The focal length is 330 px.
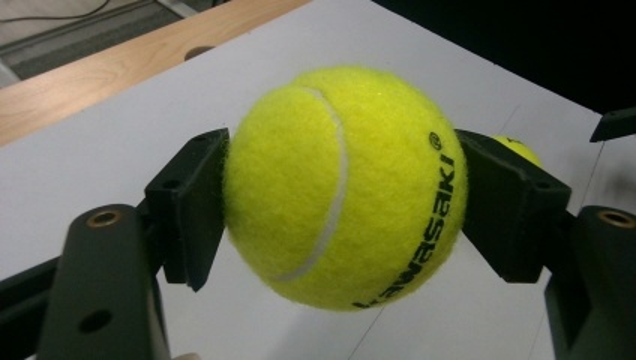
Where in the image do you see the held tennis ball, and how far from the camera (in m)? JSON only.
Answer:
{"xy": [345, 186], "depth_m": 0.058}

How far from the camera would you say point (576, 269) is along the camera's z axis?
66 mm

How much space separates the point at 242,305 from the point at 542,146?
1.094ft

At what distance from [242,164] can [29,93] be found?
0.37 metres

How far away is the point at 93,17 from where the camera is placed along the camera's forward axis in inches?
58.37

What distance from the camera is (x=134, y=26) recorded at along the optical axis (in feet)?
4.86

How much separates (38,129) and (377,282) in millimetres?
357

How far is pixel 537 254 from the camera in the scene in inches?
3.00

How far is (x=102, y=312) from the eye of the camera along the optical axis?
5.0cm

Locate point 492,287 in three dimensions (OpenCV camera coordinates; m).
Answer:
(0.129, 0.079, 0.239)

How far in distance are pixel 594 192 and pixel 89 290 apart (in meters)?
0.40

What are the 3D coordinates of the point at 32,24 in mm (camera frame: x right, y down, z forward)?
(-1226, -668, 1391)

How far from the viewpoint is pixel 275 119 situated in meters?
0.07

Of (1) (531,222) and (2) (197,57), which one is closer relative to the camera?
(1) (531,222)

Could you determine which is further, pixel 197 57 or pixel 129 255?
pixel 197 57

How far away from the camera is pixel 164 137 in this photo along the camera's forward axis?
279 mm

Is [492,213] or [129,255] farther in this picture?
[492,213]

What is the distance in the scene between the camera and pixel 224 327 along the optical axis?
19.9 cm
